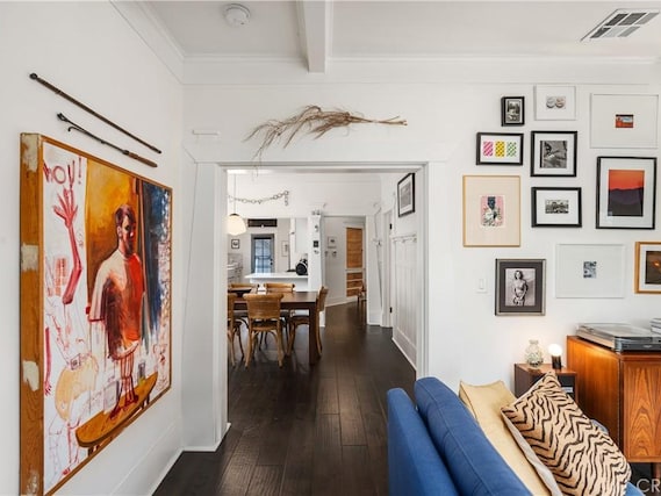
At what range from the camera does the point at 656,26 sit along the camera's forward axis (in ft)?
6.89

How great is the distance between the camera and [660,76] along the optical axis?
2461 millimetres

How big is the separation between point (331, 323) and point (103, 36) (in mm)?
5688

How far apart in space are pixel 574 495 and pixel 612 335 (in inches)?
52.6

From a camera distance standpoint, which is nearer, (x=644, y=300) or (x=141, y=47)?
(x=141, y=47)

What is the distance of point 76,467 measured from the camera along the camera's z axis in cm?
139

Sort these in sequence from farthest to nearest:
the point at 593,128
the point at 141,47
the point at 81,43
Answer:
the point at 593,128 > the point at 141,47 > the point at 81,43

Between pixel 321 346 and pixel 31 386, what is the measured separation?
3.92 meters

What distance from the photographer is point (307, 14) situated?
1.84 meters

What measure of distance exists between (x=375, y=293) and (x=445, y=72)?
4.71 metres

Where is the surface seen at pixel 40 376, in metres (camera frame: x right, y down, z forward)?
(-0.98, 0.44, 1.20)

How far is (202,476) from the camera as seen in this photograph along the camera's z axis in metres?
2.21

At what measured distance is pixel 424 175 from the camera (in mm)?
2521

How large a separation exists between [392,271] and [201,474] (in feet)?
13.4

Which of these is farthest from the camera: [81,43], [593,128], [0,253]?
[593,128]

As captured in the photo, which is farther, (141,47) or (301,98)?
(301,98)

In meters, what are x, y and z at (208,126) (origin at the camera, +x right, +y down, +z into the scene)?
(-0.88, -0.88, 2.53)

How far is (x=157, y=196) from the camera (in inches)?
83.0

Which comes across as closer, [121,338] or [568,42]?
[121,338]

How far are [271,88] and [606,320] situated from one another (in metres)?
2.91

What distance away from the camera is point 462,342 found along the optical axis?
2492 millimetres

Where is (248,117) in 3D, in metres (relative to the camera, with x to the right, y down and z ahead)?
(-0.59, -0.93, 2.52)

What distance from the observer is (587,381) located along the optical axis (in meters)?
2.30
